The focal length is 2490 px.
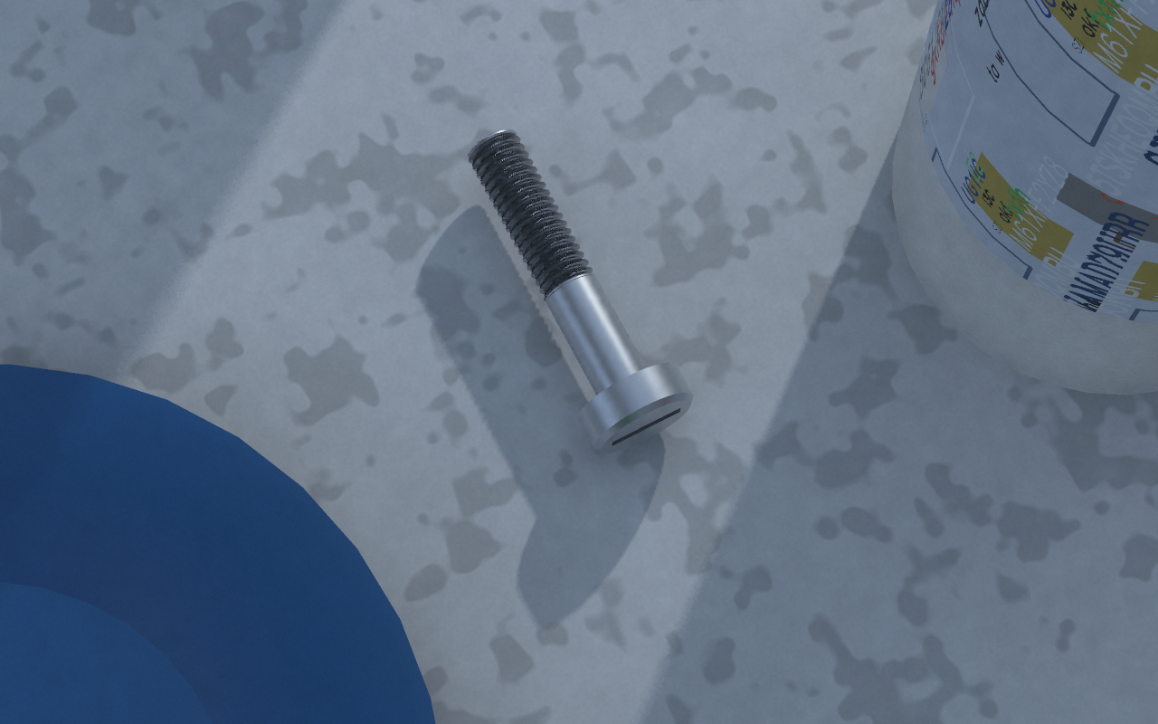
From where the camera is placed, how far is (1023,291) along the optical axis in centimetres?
39.9

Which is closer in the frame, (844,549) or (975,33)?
(975,33)

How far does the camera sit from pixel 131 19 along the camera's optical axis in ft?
1.483

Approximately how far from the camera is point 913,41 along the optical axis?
450 mm

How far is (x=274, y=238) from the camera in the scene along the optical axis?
43.9 centimetres

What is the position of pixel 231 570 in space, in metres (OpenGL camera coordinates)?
(-0.057, -0.034, -0.410)

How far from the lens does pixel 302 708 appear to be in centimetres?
40.4

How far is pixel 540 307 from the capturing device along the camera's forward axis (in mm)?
435

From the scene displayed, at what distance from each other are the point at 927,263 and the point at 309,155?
0.364ft

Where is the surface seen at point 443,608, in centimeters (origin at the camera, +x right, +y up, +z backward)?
(-2.3, -4.2, -42.0)

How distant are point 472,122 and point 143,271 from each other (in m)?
0.064

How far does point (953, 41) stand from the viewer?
0.369 meters

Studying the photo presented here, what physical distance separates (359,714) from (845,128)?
136 mm

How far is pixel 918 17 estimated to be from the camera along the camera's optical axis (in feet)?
1.480

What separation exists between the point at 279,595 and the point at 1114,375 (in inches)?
5.68

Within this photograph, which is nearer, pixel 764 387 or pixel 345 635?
pixel 345 635
